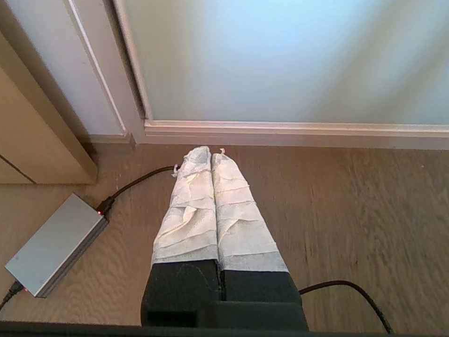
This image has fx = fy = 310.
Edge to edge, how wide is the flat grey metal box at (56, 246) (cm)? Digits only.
11.1
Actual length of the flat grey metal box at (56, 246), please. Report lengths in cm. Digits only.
21.5
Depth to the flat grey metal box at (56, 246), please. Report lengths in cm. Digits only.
66.9
